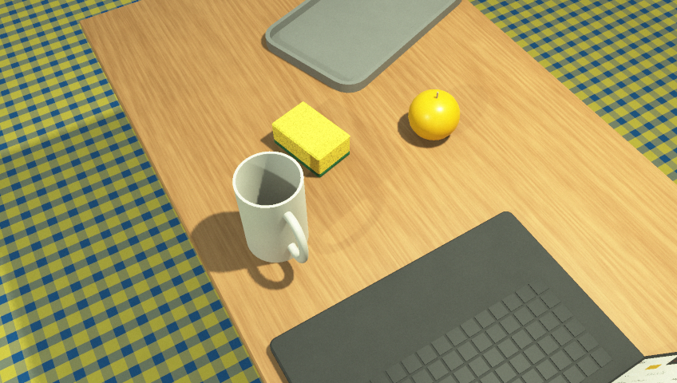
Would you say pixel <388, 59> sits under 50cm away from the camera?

No

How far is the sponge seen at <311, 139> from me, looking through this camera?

78cm from the camera.

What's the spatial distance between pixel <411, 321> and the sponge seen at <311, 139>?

My estimate is 26cm.

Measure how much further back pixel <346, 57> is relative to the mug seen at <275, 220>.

27cm.

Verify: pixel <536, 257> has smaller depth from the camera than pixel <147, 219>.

Yes

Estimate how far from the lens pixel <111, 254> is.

I'd say 154cm.

